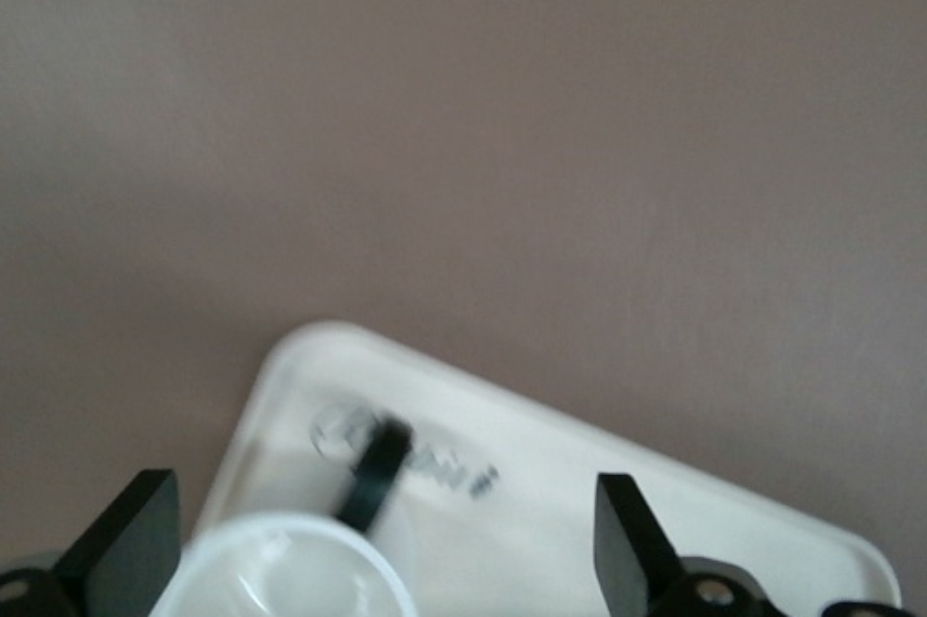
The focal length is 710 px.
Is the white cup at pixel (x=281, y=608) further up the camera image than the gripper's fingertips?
no
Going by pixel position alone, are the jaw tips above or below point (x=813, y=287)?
below
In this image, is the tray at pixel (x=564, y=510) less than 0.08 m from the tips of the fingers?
no
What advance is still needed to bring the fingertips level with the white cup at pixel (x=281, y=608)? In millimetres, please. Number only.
146
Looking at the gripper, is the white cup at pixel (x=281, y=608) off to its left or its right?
left
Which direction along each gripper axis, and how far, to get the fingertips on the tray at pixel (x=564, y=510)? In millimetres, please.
right by 71, down by 72, forward by 150
